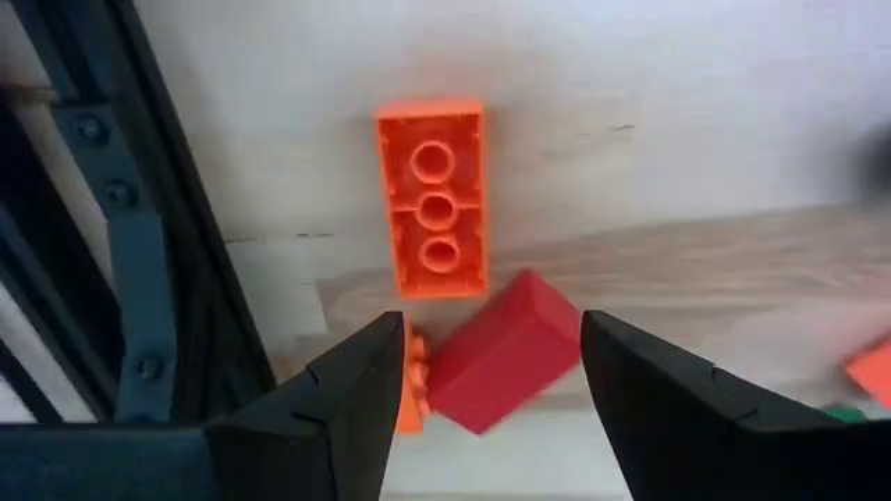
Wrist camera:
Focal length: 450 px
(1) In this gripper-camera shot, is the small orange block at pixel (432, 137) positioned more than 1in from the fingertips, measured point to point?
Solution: Yes.
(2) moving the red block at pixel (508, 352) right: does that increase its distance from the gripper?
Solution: Yes.
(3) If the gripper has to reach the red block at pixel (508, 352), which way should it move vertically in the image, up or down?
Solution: Down.
